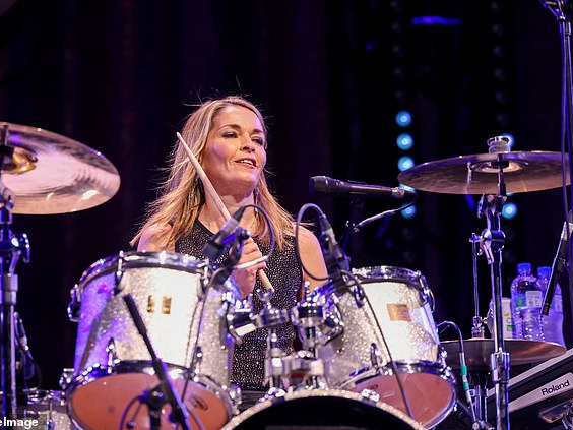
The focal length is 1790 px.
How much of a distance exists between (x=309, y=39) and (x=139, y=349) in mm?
5525

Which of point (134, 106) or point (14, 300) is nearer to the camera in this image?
point (14, 300)

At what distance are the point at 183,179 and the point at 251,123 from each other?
40cm

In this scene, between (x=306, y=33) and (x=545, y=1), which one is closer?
(x=545, y=1)

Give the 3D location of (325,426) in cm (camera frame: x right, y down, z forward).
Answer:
(10, 56, 477)

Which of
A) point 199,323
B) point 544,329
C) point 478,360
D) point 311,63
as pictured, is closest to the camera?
point 199,323

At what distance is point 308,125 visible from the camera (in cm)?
1003

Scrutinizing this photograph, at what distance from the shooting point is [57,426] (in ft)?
20.0

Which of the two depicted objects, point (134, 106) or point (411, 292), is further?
point (134, 106)

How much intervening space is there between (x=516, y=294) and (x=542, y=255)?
1445 mm

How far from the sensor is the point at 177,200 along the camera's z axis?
7717mm

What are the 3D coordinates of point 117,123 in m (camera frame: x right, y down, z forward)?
(-0.91, -0.49, 9.63)

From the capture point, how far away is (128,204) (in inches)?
373

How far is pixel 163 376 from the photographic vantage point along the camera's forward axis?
15.4 feet

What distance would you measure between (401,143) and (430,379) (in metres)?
4.33

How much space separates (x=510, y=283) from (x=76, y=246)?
235 centimetres

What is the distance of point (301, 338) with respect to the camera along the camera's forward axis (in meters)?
5.12

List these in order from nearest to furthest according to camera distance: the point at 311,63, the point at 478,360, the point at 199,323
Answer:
the point at 199,323 < the point at 478,360 < the point at 311,63

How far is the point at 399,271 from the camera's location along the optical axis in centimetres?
554

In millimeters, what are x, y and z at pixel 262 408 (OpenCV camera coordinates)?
(-61, 491, 4551)

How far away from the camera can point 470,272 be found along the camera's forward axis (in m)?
9.82

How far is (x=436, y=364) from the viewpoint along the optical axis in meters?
5.36

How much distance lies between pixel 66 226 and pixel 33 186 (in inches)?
130
